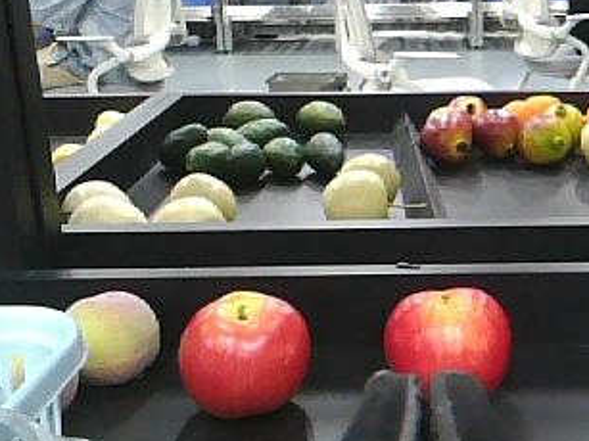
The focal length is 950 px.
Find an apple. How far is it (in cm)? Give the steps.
Position in the image: (244, 346)
Edge pixels: (179, 353), (309, 353)
Apparent size = 309 − 179 = 130 px
Actual size ≈ 9.5 cm
Distance = focal length × actual size / apparent size = 950 × 9.5 / 130 = 69.4 cm
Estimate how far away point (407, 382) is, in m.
0.122
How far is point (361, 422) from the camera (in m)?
0.101
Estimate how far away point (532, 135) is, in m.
1.367
